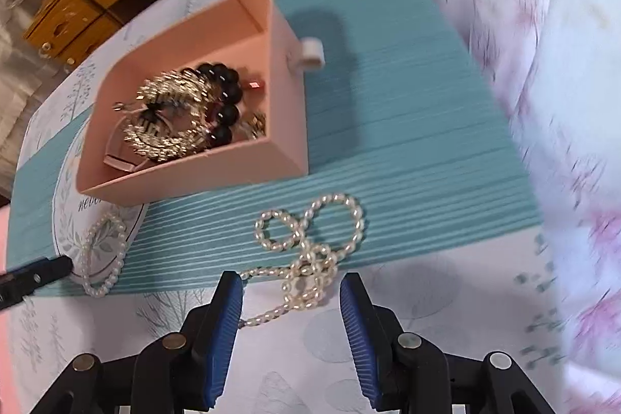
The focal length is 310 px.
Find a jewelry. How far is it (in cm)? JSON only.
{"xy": [317, 262], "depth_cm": 16.0}
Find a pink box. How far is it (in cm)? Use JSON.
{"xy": [244, 32], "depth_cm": 22.2}
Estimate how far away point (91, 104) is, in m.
0.325
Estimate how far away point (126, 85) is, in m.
0.249
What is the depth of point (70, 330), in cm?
24.3
